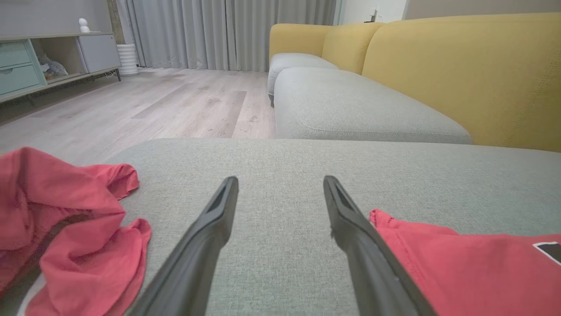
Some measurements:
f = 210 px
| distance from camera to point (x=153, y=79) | 2539 millimeters |
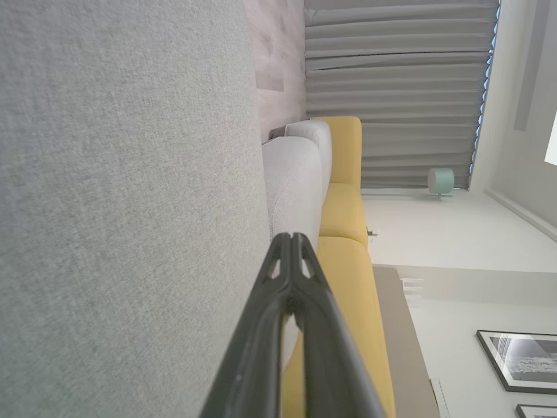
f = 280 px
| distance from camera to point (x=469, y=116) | 3291 millimeters |
